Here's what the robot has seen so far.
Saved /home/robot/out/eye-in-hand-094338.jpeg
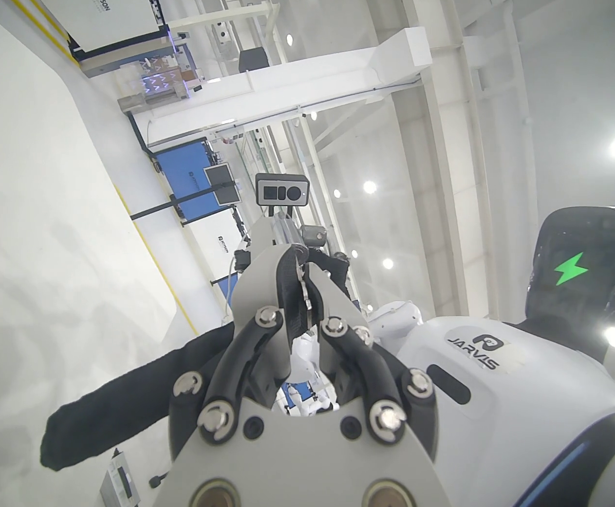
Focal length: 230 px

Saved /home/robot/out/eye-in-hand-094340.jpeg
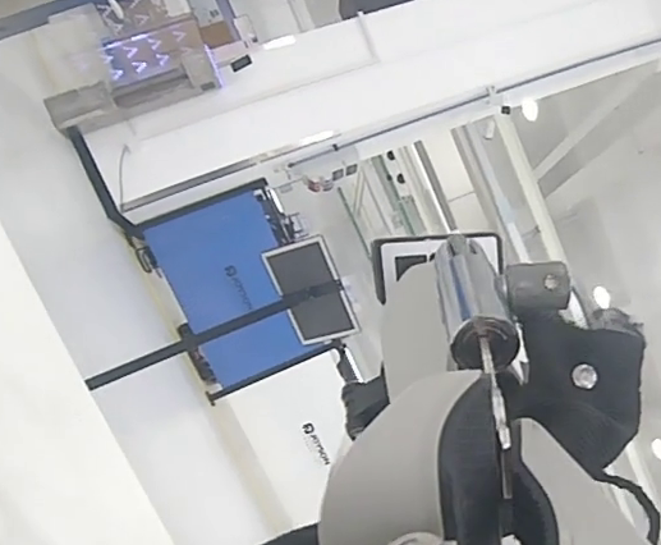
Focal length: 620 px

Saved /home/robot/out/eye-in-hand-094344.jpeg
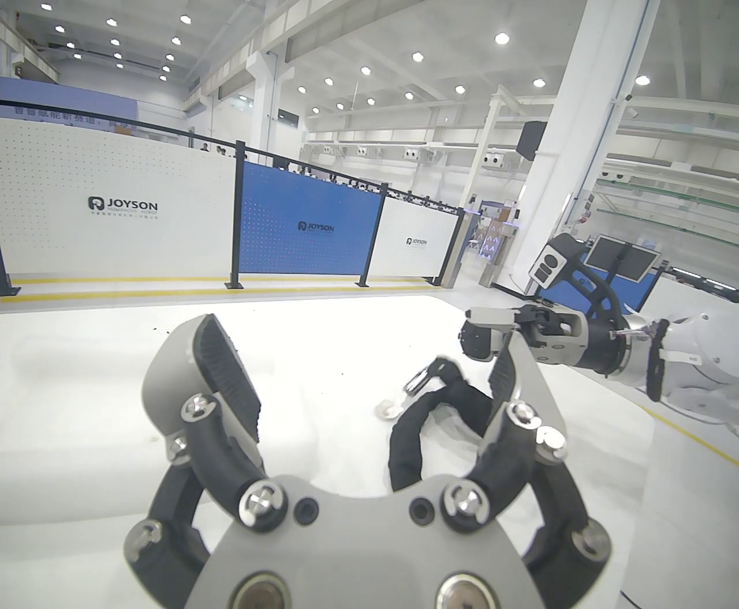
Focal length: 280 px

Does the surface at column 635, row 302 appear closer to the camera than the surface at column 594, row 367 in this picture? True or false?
false

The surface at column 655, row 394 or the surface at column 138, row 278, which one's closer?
That's the surface at column 655, row 394.

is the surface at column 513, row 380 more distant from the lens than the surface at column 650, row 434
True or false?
false

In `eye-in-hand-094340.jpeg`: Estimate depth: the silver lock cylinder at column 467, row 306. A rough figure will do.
Roughly 0.2 meters.

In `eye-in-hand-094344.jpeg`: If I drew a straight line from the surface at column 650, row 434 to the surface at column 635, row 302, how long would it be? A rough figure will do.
It's about 4.0 meters.

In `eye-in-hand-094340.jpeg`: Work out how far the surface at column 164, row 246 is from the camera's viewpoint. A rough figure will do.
Depth: 4.8 meters.

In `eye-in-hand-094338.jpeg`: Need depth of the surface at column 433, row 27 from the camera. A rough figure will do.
Somewhere near 3.5 meters.

